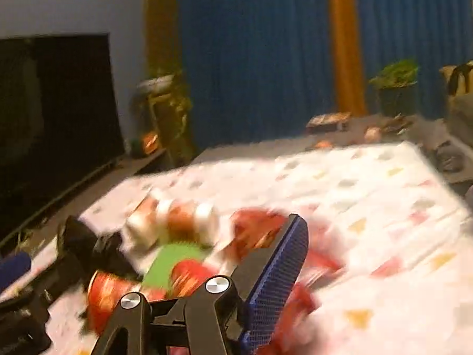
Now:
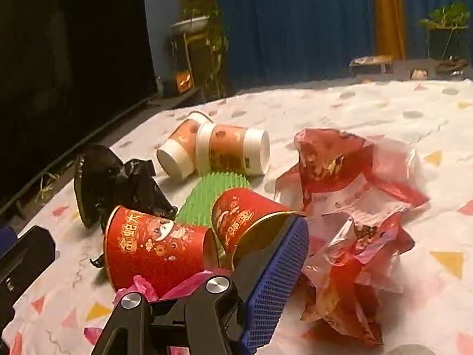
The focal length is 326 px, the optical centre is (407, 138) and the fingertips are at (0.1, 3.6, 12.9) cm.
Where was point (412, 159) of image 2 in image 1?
[330, 232]
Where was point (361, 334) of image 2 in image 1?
out of view
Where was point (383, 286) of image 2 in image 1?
[290, 337]
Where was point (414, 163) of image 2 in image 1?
[332, 235]
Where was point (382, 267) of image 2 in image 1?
[290, 324]
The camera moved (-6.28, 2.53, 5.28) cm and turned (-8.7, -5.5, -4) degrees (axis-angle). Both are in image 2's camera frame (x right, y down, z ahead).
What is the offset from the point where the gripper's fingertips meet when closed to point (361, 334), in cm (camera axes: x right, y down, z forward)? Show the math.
In image 1: out of view, so can't triangulate
Depth by eye: about 16.5 cm
Right of the camera: about -2.7 cm
Down from the camera: about 11.5 cm
Offset = (right, down, depth) - fingertips = (-2.7, 11.5, 16.5) - (0.1, 3.6, 12.9) = (-2.8, 7.9, 3.6) cm
Between the fingers? no
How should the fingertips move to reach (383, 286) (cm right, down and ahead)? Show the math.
In image 1: (290, 337)
Lens distortion: too large to triangulate
Depth by eye: about 17.6 cm
Right of the camera: about -1.4 cm
Down from the camera: about 8.6 cm
Offset = (right, down, depth) - fingertips = (-1.4, 8.6, 17.6) - (0.1, 3.6, 12.9) = (-1.5, 5.0, 4.7) cm
Between the fingers? no
